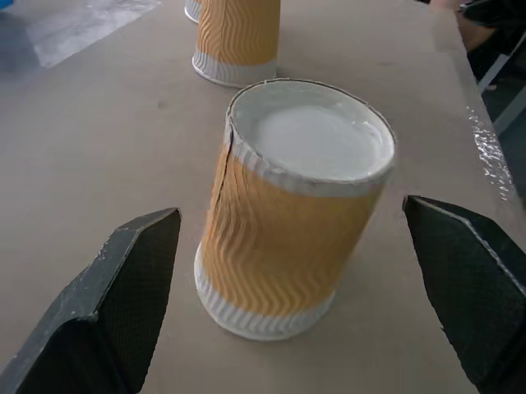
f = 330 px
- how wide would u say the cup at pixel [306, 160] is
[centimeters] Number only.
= 5.4
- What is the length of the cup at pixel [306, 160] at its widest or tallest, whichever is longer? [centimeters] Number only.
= 10.2
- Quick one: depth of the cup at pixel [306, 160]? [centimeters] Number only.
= 9.4
